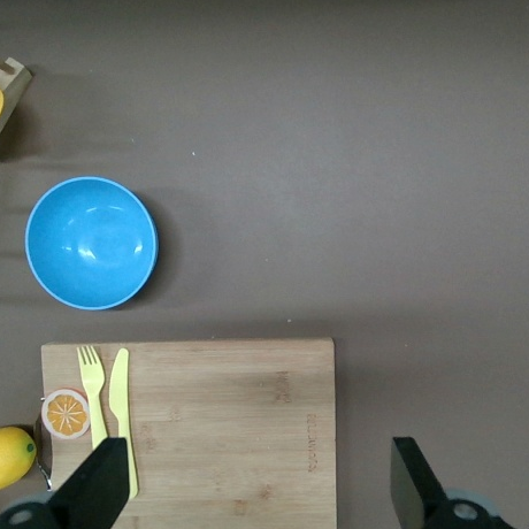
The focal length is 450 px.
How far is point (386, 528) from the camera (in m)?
0.516
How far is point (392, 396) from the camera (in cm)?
50.5
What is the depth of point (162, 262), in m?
0.500
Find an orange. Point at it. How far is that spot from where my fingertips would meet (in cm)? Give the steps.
Where the fingertips would meet: at (261, 447), depth ~ 16.4 cm
Orange: at (67, 420), depth ~ 49.6 cm
Forward = object depth - fingertip depth = 49.6 - 16.4 = 33.2 cm
Right of the fingertips ~ -23.8 cm
Down from the fingertips ~ 9.6 cm
Straight-line distance = sqrt(forward**2 + right**2 + down**2) = sqrt(33.2**2 + (-23.8)**2 + 9.6**2) = 42.0 cm
